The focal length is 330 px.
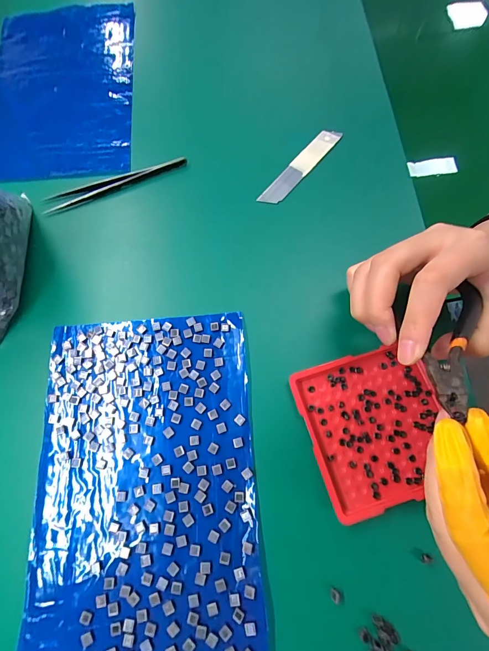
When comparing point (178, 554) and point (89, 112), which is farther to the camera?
point (89, 112)

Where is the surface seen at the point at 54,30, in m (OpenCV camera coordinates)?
(-0.204, -0.317, 0.356)

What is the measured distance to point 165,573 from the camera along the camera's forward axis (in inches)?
8.30

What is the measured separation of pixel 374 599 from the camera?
0.206 metres

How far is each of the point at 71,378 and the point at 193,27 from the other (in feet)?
1.109

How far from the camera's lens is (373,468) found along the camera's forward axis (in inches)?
8.86

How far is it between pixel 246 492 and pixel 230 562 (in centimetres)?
4.2

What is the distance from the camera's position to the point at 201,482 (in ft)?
0.739

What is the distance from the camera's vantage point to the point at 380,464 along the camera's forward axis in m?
0.226

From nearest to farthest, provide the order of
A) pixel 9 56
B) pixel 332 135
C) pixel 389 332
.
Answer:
1. pixel 389 332
2. pixel 332 135
3. pixel 9 56

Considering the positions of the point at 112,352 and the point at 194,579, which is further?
the point at 112,352

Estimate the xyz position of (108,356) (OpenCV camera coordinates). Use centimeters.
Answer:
(-10.4, 2.4, 25.4)

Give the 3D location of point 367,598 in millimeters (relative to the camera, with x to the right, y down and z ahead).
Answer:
(76, 170, 206)

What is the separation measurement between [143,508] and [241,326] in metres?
0.143

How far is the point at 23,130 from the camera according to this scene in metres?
0.321

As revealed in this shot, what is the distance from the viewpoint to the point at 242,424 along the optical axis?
23.4 centimetres

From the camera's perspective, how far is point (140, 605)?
8.16 inches

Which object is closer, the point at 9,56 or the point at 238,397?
the point at 238,397

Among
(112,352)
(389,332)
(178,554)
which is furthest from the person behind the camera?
(112,352)

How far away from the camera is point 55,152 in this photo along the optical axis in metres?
0.311

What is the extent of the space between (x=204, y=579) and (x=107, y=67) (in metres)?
0.463

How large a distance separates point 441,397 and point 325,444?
9.8 cm

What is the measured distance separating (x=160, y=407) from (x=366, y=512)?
0.508 feet
